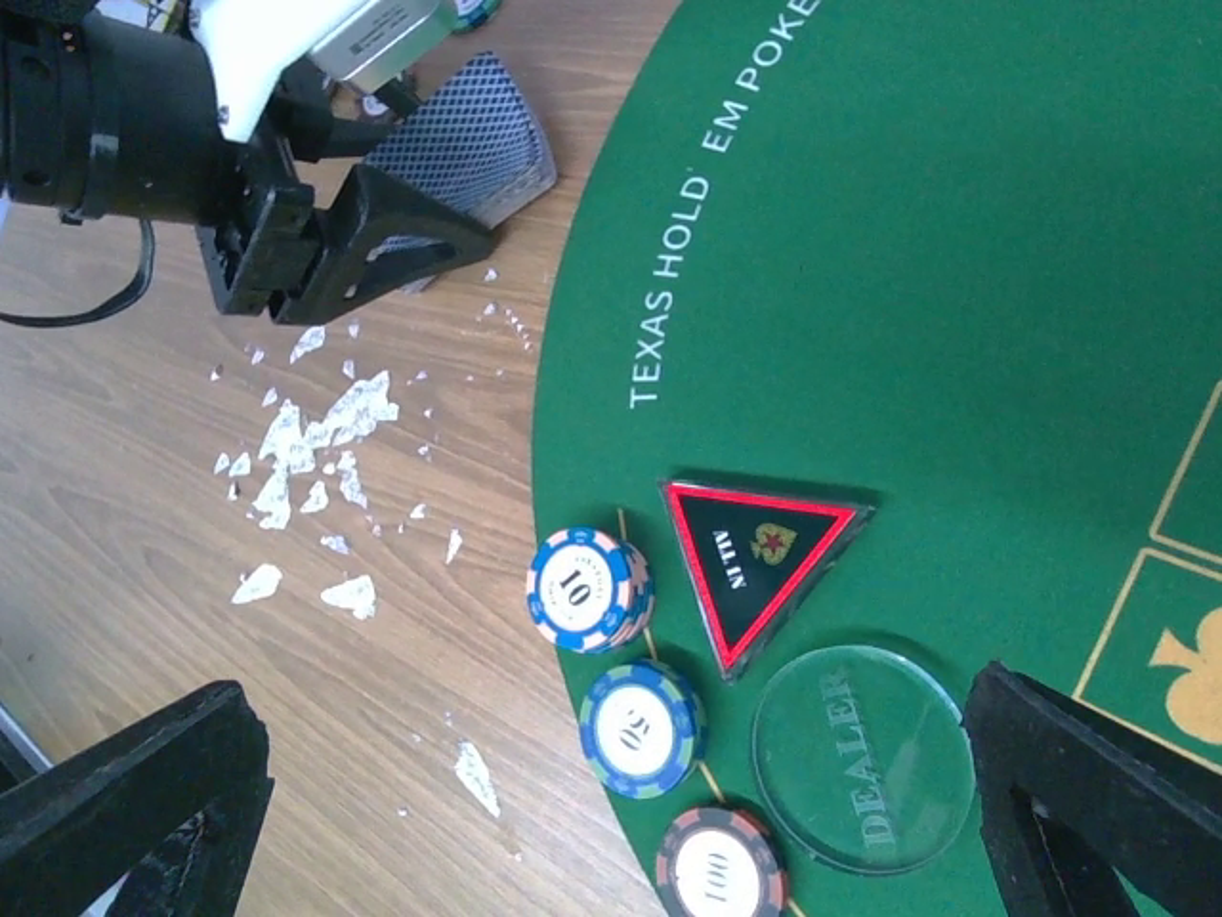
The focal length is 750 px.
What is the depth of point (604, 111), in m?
0.297
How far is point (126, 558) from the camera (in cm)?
41.7
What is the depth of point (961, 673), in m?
0.200
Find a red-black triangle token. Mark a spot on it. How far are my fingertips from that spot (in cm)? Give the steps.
Where the fingertips would meet: pixel (617, 718), depth ≈ 9.6 cm
Red-black triangle token: pixel (757, 549), depth ≈ 22.4 cm
Ahead = object depth - fingertip depth = 22.4 - 9.6 = 12.8 cm
Right of the fingertips ≈ 4.2 cm
Down from the fingertips ≈ -0.7 cm
Distance = √(ahead² + right² + down²) = √(12.8² + 4.2² + (-0.7)²) = 13.5 cm
